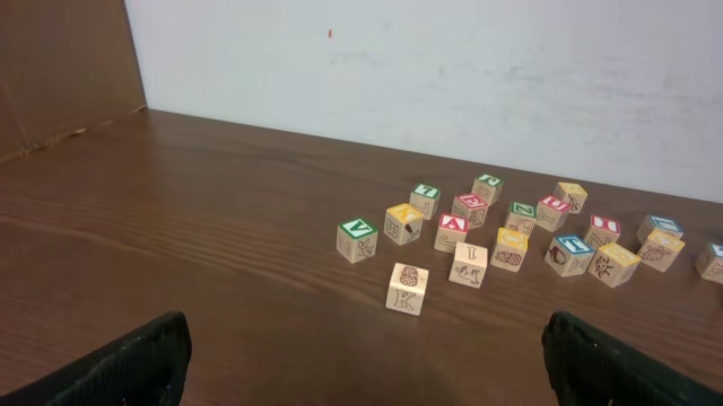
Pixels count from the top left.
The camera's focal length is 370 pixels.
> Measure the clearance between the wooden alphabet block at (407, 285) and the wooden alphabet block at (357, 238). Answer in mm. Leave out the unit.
47
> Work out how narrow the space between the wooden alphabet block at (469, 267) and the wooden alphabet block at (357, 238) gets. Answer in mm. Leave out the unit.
75
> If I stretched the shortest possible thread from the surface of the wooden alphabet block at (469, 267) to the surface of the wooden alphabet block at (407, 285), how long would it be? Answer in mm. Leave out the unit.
37
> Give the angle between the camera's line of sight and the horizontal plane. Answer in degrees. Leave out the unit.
32
